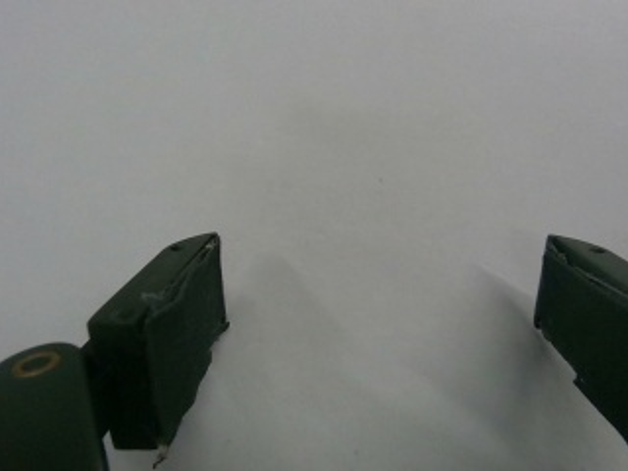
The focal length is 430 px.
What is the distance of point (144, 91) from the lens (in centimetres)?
14.5

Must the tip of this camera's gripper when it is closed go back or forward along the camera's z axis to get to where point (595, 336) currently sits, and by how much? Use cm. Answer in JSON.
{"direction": "back", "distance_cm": 4.2}

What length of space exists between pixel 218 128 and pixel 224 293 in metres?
0.056

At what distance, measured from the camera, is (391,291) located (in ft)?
0.358

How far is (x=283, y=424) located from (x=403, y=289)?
0.043m

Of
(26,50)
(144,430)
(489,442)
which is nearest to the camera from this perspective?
(144,430)

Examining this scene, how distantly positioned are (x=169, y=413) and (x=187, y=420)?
1.23 inches

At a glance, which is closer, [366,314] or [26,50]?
[366,314]

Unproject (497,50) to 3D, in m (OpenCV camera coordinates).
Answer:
(0.069, -0.070, 0.155)

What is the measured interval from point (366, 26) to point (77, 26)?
107 millimetres

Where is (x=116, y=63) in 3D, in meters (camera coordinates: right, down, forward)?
(-0.068, -0.059, 0.152)

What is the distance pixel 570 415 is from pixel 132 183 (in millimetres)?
129

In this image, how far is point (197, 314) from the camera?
0.254 feet

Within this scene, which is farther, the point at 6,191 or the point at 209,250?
the point at 6,191

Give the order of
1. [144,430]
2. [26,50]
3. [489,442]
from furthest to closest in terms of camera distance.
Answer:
[26,50]
[489,442]
[144,430]

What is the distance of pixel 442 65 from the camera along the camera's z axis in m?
0.151

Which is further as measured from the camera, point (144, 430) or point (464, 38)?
point (464, 38)

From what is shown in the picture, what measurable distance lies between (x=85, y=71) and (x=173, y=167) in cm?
5.5

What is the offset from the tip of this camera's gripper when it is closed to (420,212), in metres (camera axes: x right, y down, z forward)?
(0.014, -0.013, 0.009)

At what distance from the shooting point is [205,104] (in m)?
0.142

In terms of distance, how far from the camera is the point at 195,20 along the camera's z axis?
16.4 centimetres

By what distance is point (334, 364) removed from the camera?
0.100 meters

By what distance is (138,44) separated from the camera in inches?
6.18

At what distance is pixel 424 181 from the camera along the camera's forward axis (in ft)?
0.413

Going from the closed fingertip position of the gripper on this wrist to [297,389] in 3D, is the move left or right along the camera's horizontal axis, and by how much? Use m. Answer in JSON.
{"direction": "left", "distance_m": 0.021}

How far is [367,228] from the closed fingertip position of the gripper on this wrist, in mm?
11

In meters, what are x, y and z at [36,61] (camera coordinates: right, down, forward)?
(-0.095, -0.060, 0.152)
